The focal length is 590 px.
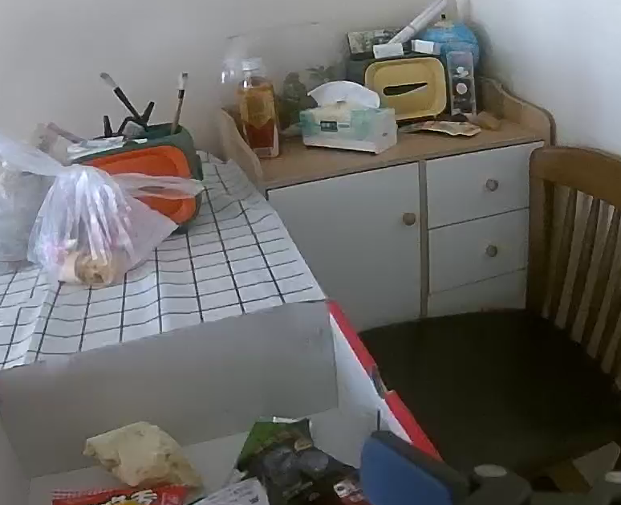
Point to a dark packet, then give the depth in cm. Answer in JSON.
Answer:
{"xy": [298, 469], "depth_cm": 32.2}

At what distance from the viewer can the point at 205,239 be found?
0.843 metres

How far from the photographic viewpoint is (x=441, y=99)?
1.175 meters

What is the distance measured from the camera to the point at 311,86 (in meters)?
1.153

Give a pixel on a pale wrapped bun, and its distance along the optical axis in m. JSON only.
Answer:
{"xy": [139, 449], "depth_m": 0.393}

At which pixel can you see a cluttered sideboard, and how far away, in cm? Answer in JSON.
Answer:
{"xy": [406, 150], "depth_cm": 106.2}

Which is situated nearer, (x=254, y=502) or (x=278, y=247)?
(x=254, y=502)

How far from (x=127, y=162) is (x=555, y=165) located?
0.748m

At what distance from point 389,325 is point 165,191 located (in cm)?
55.8

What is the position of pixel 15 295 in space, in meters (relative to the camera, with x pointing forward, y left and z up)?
(0.743, 0.400, -0.057)

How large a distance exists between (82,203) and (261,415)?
408mm

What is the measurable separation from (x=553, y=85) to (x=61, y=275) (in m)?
0.945

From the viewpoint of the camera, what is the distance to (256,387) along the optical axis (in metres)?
0.460

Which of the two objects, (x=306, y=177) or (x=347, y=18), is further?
(x=347, y=18)

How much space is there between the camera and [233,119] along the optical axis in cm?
111.6

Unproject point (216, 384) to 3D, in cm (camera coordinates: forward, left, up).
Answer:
(44.9, 7.1, -10.1)

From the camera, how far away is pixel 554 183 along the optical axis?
3.457 ft

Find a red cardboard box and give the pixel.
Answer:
(392, 391)

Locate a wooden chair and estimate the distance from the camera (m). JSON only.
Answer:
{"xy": [609, 272], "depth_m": 0.973}

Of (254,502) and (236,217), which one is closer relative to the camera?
(254,502)

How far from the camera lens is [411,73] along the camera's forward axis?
3.759 feet

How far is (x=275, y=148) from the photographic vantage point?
3.517ft
